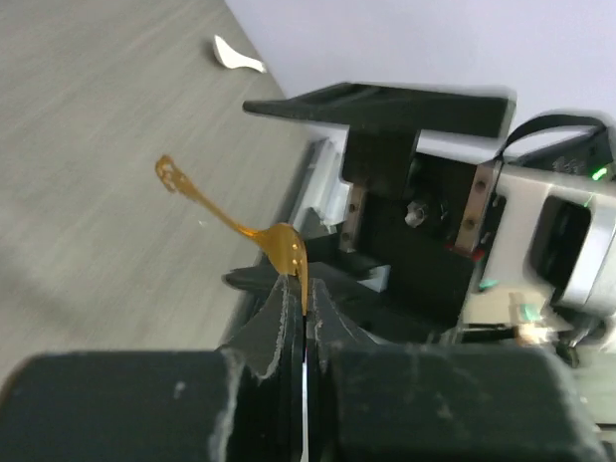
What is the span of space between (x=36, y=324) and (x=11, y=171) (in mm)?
123

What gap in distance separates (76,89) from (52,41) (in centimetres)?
4.6

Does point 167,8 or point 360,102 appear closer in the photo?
point 360,102

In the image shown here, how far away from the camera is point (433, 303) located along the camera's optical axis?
0.705 feet

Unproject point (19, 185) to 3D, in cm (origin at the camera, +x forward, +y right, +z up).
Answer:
(31.5, -23.4, 3.7)

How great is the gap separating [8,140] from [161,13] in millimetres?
279

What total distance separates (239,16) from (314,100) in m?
0.550

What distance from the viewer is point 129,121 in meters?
0.419

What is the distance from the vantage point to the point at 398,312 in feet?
0.691

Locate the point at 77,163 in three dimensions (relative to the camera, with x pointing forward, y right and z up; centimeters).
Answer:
(35.9, -21.3, 6.2)

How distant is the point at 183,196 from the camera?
456 millimetres

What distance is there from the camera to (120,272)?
0.369m

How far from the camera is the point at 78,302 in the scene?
1.083 feet

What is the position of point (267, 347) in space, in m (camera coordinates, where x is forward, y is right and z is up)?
(0.079, -0.008, -0.024)

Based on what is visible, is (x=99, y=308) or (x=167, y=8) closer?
(x=99, y=308)

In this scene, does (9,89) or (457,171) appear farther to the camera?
(9,89)

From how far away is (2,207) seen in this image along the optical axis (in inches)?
11.85

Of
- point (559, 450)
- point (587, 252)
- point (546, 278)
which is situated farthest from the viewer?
point (546, 278)

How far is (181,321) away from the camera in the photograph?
412mm

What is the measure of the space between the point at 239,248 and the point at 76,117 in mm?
235

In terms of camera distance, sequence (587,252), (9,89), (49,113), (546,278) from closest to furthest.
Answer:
(587,252)
(546,278)
(9,89)
(49,113)

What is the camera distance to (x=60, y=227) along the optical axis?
0.333 meters

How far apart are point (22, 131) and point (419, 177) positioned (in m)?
0.325
